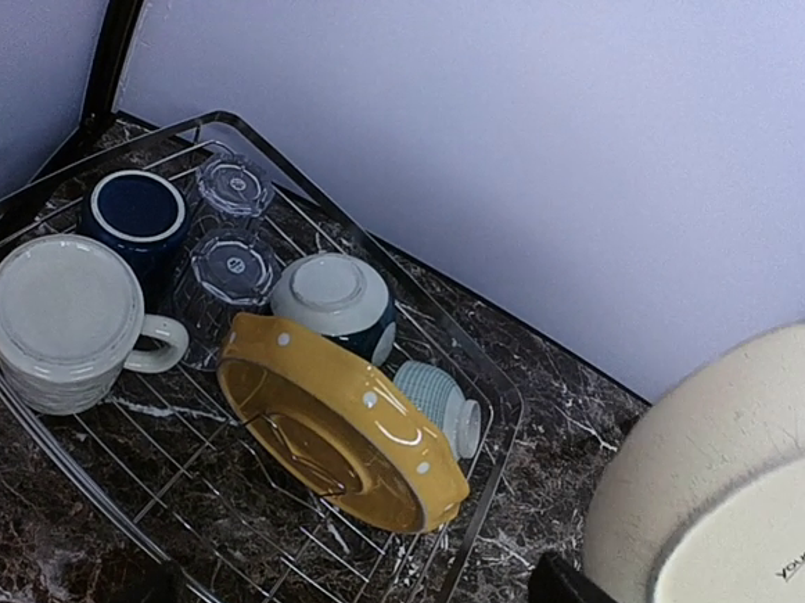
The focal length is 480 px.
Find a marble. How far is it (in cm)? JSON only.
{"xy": [21, 562], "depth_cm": 24.6}
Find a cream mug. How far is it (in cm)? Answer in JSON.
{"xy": [67, 319], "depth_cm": 24.2}
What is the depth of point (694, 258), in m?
0.59
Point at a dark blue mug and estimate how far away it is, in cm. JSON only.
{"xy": [132, 211], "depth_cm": 30.1}
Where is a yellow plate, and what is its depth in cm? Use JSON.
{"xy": [323, 409], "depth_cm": 25.5}
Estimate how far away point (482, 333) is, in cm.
63.9
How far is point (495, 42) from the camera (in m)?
0.41
